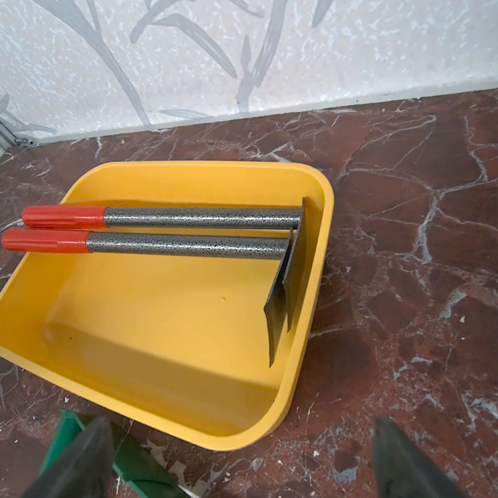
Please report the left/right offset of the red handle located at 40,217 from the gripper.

I'd say 24.1 centimetres left.

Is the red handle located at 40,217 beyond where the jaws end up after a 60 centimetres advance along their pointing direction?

no

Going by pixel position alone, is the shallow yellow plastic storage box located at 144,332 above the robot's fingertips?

Yes.

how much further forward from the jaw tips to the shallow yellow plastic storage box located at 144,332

23.5 centimetres.

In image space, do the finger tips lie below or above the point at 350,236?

The finger tips appear below the point at 350,236 in the picture.

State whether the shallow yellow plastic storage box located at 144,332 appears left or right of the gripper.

My answer: left.

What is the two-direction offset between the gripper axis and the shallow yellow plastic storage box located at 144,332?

Move the gripper 10.9 centimetres left and 17.0 centimetres down.

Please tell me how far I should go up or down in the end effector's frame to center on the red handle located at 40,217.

The gripper's vertical error to the red handle located at 40,217, expressed in its own frame, is 7.1 centimetres down.

